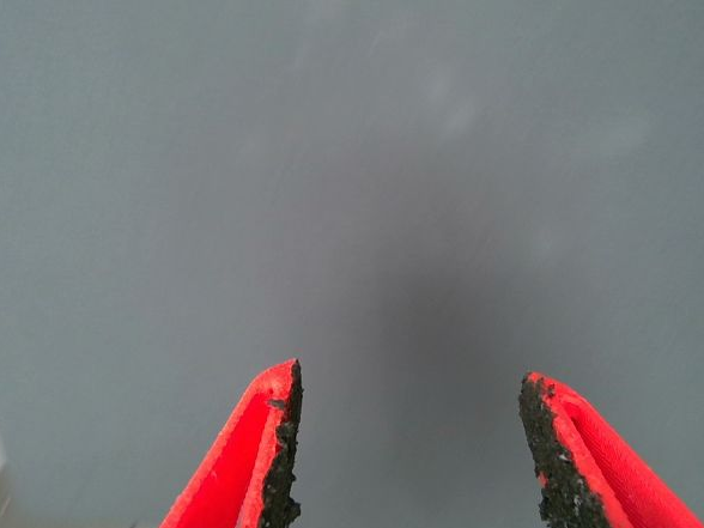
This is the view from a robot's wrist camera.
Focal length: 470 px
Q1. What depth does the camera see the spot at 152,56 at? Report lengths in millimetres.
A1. About 284 millimetres from the camera.

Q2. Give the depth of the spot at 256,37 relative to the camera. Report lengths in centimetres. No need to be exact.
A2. 27 centimetres, roughly.

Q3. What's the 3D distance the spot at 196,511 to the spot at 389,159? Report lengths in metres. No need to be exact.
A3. The distance is about 0.22 metres.

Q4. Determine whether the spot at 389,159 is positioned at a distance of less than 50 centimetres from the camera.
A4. yes

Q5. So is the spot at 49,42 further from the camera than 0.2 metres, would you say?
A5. yes

